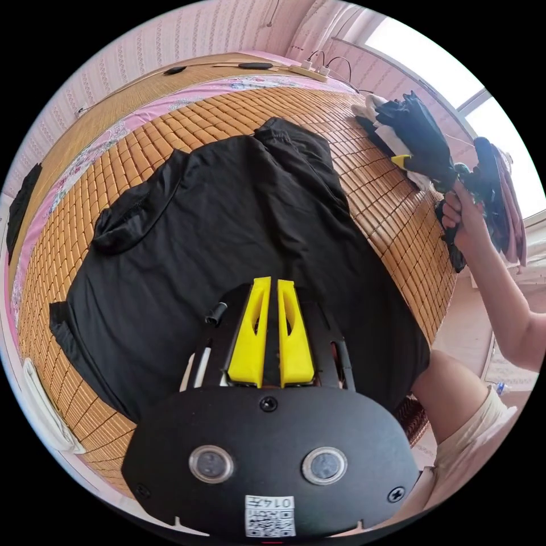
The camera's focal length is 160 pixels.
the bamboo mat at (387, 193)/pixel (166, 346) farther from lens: bamboo mat at (387, 193)
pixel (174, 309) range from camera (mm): 177
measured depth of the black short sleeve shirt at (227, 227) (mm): 205
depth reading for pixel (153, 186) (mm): 180
